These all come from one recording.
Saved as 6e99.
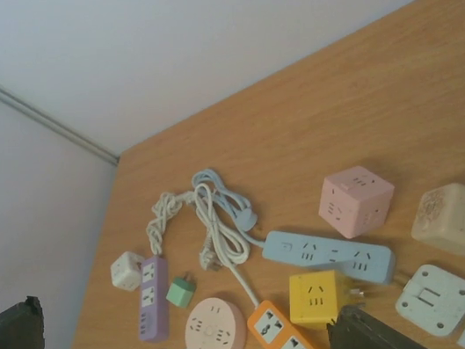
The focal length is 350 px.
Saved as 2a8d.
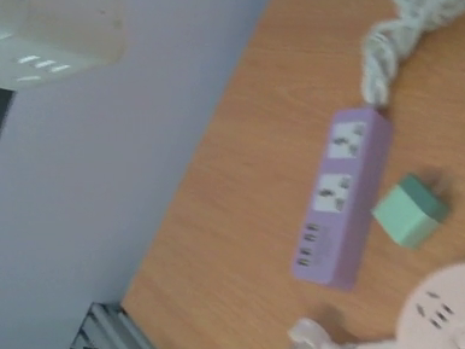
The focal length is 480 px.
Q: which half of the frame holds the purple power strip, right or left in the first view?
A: left
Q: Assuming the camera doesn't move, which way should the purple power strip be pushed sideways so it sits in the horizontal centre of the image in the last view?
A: left
